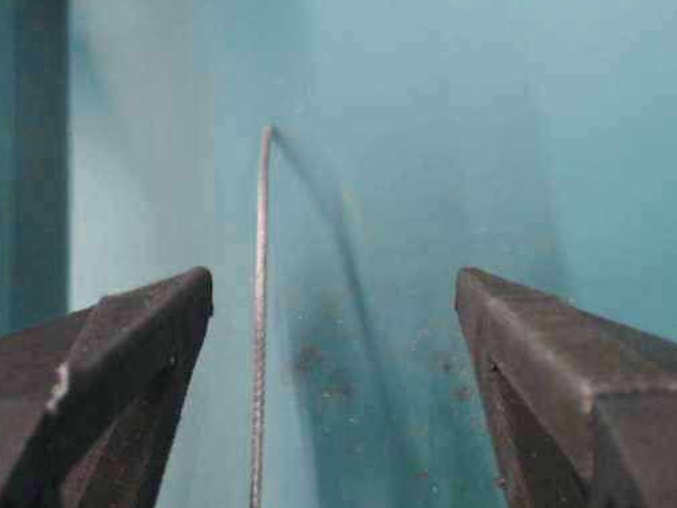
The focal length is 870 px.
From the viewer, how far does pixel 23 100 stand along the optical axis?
0.202 m

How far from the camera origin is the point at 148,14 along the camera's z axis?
0.204 m

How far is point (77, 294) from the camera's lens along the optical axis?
0.191 metres

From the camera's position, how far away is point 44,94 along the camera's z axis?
0.664 feet

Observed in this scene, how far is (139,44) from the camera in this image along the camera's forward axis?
0.665ft

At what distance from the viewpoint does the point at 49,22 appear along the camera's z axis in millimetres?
206

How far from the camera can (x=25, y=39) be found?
0.674 feet
